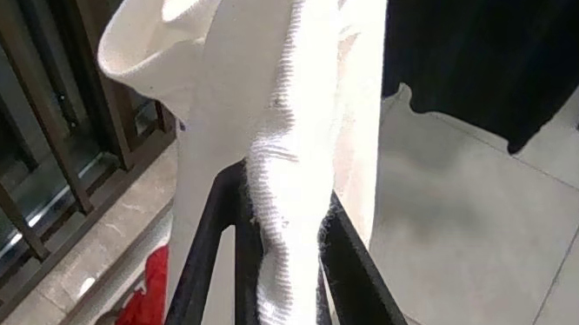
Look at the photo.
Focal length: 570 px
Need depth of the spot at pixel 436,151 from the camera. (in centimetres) 151
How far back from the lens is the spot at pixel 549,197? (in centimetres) 149
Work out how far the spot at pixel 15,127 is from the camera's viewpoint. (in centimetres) 85
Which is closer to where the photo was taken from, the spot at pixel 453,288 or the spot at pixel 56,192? spot at pixel 56,192
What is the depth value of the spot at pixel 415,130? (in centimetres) 154
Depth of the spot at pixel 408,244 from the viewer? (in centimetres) 137
